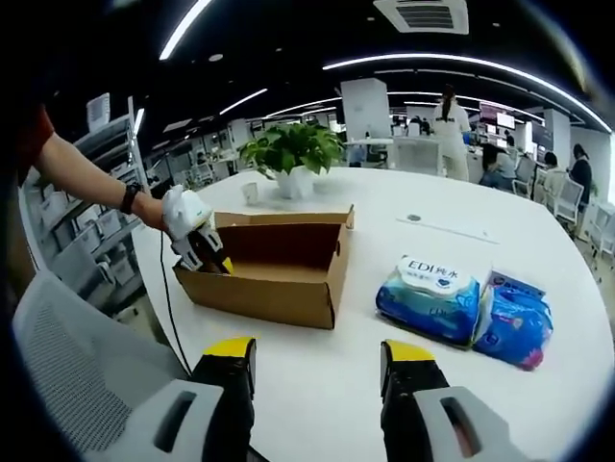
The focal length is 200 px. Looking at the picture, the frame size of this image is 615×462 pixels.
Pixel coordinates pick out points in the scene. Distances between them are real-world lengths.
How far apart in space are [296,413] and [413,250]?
1.204 feet

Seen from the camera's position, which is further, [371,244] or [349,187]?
[349,187]

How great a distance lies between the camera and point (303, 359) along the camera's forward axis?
23.5 cm

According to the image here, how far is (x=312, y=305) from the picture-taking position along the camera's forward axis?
0.809ft

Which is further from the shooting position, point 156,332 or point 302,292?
point 156,332

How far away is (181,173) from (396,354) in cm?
596.4

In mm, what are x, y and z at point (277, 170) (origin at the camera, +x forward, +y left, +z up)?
(687, 147, 278)

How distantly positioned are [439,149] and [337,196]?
1341mm

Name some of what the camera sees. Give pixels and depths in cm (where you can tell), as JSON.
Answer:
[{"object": "open cardboard shoe box", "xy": [279, 288], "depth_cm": 24.3}, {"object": "potted plant", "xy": [293, 159], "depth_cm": 61.0}, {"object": "small cup", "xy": [250, 192], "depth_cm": 77.6}, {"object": "mesh office chair", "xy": [66, 375]}]

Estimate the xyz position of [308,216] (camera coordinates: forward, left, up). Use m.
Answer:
(0.518, 0.023, 0.082)

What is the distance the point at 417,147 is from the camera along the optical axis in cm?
152.5

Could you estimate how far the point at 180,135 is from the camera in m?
4.208

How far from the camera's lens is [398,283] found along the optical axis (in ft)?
0.822

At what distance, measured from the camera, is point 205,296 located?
1.035 feet

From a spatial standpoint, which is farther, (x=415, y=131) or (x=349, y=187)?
(x=415, y=131)

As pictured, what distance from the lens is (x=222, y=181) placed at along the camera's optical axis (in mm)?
1541

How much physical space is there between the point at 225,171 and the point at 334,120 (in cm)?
331.1

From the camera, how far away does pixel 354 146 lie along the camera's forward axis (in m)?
3.895
